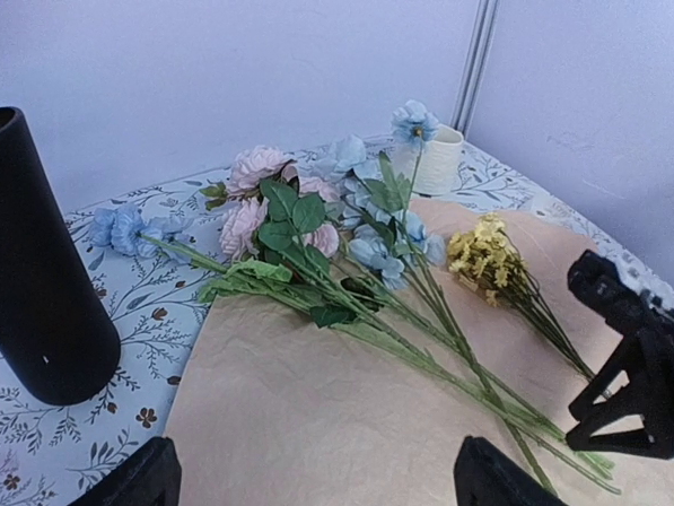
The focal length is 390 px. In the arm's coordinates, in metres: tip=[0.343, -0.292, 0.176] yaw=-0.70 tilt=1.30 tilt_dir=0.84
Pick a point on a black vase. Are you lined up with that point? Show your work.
Black vase: pixel (24, 281)
Spot straight below the gripper: below the image
Error right in the image ≈ -0.167 m
Error up in the image ≈ 0.092 m
Image right, in the arm's axes = (cos(yaw), sin(yaw)) = (cos(-0.70), sin(-0.70)) = (0.765, -0.644)
Image up, in the arm's axes = (-sin(yaw), cos(yaw)) = (0.644, 0.765)
Move = error right × image right + error up × image up = -0.167 × (0.765, -0.644) + 0.092 × (0.644, 0.765) = (-0.069, 0.178) m
Goal = tip + move = (0.343, -0.292) + (-0.069, 0.178) = (0.274, -0.114) m
Distance to move = √((-0.069)² + 0.178²) = 0.191 m
Lined up (within 0.02 m)? 0.191 ≥ 0.02, so no
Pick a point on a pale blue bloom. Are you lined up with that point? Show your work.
Pale blue bloom: pixel (416, 127)
Spot straight below the gripper: below the image
Error right in the image ≈ 0.124 m
Error up in the image ≈ 0.396 m
Image right, in the arm's axes = (cos(yaw), sin(yaw)) = (cos(-0.70), sin(-0.70)) = (0.765, -0.644)
Image up, in the arm's axes = (-sin(yaw), cos(yaw)) = (0.644, 0.765)
Move = error right × image right + error up × image up = 0.124 × (0.765, -0.644) + 0.396 × (0.644, 0.765) = (0.350, 0.223) m
Goal = tip + move = (0.343, -0.292) + (0.350, 0.223) = (0.693, -0.069) m
Distance to move = √(0.350² + 0.223²) = 0.415 m
Lined up (within 0.02 m)? 0.415 ≥ 0.02, so no
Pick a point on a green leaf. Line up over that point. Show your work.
Green leaf: pixel (308, 214)
Spot straight below the gripper: below the image
Error right in the image ≈ 0.003 m
Error up in the image ≈ 0.265 m
Image right, in the arm's axes = (cos(yaw), sin(yaw)) = (cos(-0.70), sin(-0.70)) = (0.765, -0.644)
Image up, in the arm's axes = (-sin(yaw), cos(yaw)) = (0.644, 0.765)
Move = error right × image right + error up × image up = 0.003 × (0.765, -0.644) + 0.265 × (0.644, 0.765) = (0.173, 0.201) m
Goal = tip + move = (0.343, -0.292) + (0.173, 0.201) = (0.516, -0.091) m
Distance to move = √(0.173² + 0.201²) = 0.265 m
Already lined up (within 0.02 m)? 0.265 ≥ 0.02, so no
